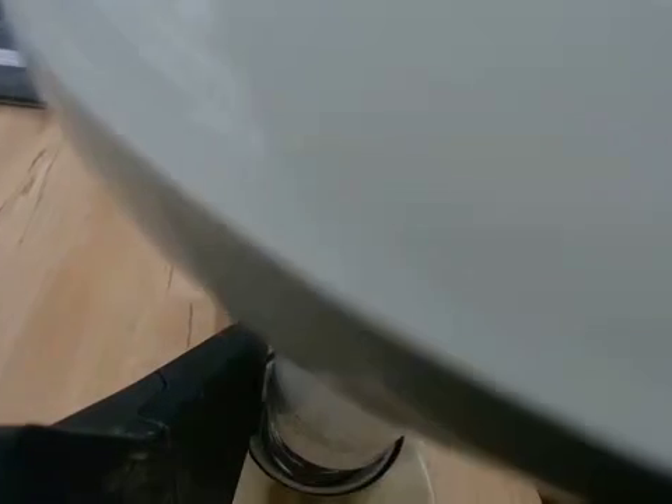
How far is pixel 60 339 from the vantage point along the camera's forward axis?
0.197m

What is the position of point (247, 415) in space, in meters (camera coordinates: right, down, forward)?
(-0.018, 0.033, 0.090)

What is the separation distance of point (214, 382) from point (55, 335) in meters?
0.163

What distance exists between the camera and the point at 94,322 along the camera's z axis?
0.206 meters

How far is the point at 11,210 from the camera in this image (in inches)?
9.80

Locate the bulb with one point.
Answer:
(479,184)

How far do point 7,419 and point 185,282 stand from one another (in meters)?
0.092

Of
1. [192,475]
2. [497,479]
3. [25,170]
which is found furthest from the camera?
[25,170]

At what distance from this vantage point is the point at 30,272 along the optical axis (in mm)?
221

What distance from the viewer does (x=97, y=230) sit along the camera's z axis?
249mm

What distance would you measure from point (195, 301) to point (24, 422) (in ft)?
0.271

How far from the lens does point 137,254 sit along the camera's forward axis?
24.1cm

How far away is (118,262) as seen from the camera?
234 mm

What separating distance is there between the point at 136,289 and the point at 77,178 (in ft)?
0.334

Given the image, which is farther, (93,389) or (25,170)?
(25,170)

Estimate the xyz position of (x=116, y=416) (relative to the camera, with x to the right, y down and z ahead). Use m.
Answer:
(-0.029, 0.022, 0.061)

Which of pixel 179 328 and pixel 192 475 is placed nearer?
pixel 192 475

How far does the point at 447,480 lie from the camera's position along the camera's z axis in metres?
0.179
